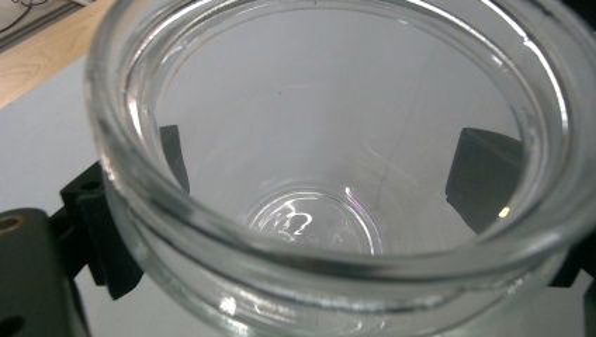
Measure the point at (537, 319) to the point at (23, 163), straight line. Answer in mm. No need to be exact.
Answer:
My estimate is 348 millimeters.
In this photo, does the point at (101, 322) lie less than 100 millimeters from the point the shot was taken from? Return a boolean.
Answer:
false
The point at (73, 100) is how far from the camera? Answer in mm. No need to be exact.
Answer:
Maybe 255 millimeters.
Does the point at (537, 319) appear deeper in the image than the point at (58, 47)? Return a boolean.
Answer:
false
